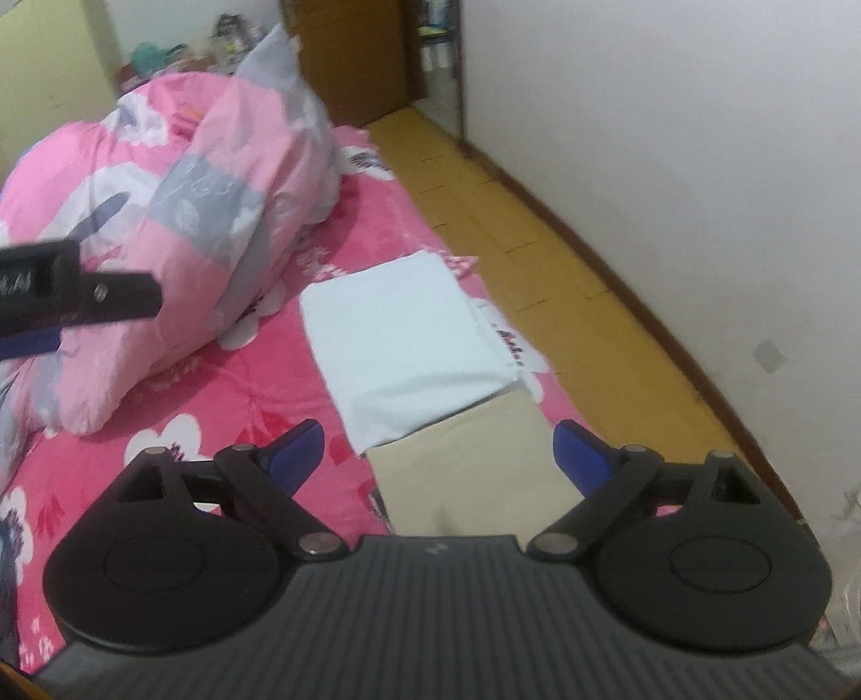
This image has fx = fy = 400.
measured distance the beige garment at (477, 472) to the white garment at (404, 353)	0.190 m
the white garment at (404, 353) width	0.238 m
farther object (the white garment at (404, 353) | the beige garment at (477, 472))	The white garment
